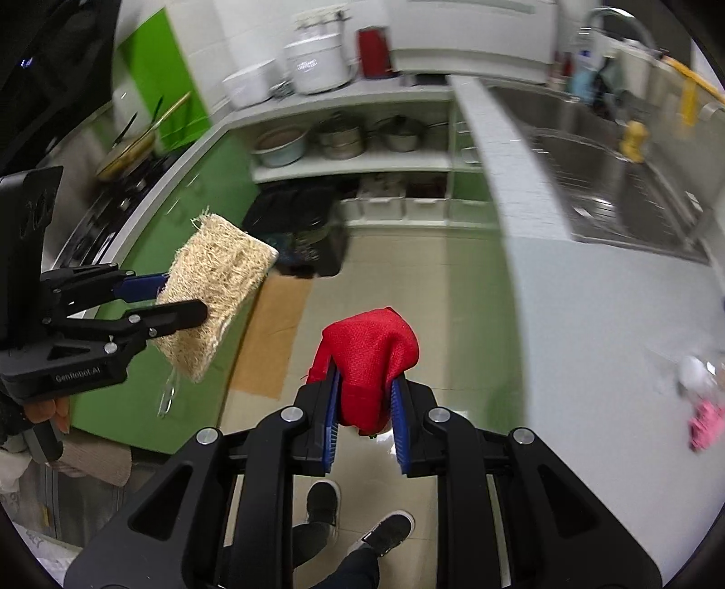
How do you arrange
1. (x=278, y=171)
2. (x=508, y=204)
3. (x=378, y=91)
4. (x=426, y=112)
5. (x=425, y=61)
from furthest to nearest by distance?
(x=278, y=171), (x=426, y=112), (x=378, y=91), (x=425, y=61), (x=508, y=204)

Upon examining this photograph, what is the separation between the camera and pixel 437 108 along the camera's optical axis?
1045 mm

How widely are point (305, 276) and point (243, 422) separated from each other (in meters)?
0.762

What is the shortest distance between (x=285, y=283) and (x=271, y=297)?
0.102m

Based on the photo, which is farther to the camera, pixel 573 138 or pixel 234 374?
pixel 234 374

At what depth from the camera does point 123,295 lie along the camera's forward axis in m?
0.139

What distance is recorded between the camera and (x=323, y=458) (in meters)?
0.063

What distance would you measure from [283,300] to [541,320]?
4.067 ft

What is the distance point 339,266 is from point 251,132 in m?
0.809

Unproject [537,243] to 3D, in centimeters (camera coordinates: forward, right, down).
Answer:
(27.3, 20.2, -5.8)

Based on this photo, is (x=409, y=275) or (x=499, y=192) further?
(x=409, y=275)

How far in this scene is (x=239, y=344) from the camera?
1.196m

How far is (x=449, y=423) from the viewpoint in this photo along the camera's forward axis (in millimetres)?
71

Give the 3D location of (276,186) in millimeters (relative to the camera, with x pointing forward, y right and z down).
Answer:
(1257, -423, -526)

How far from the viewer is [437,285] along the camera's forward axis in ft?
4.035

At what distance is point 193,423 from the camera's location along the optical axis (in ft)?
2.771

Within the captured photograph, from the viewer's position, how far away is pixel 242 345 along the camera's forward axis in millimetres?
1224

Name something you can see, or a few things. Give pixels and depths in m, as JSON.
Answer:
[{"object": "counter", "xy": [584, 344], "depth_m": 0.202}, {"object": "floor tiles", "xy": [399, 281], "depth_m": 1.275}, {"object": "red cloth pouch", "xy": [369, 357], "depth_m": 0.098}]
